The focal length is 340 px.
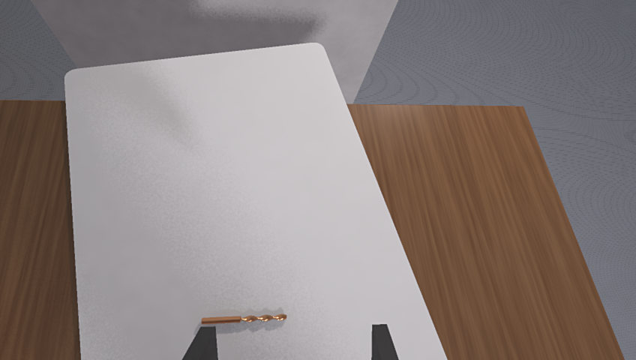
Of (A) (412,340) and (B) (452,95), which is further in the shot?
(B) (452,95)

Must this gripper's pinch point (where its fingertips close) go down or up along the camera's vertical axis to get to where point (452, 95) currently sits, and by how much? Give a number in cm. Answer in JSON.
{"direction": "up", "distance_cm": 44.4}

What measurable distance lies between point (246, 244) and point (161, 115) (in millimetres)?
118

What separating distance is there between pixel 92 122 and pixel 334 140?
0.178 meters

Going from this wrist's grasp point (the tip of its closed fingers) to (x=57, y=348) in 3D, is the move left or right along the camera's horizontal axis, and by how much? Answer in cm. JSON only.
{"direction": "left", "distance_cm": 13.8}

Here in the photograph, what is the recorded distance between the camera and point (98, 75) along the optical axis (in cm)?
25.8

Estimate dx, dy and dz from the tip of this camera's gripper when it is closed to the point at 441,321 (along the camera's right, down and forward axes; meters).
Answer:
(0.094, 0.036, 0.107)

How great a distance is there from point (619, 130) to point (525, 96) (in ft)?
1.615

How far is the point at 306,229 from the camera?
0.238m

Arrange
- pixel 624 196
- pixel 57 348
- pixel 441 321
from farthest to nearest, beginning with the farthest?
pixel 624 196
pixel 441 321
pixel 57 348

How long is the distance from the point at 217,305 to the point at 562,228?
0.906 feet

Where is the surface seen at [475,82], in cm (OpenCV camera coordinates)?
(73.9, -46.0, 158.0)

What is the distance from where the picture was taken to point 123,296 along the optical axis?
0.203 meters

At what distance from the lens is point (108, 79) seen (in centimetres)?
25.9

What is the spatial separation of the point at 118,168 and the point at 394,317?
8.43 inches

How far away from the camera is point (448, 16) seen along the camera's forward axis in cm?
173.3

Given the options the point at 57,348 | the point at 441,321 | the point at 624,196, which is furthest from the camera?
the point at 624,196

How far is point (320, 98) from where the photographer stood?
0.935 feet

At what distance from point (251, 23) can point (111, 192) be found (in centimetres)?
49.6

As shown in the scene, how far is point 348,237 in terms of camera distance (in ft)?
0.792

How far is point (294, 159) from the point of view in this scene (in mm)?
258

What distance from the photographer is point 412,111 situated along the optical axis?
299 mm

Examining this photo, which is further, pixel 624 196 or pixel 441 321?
pixel 624 196

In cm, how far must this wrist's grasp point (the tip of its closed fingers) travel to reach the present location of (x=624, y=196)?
189.3

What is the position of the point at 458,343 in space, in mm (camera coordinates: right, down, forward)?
(95, 111, 228)

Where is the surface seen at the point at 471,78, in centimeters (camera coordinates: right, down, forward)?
(72.4, -48.0, 158.5)
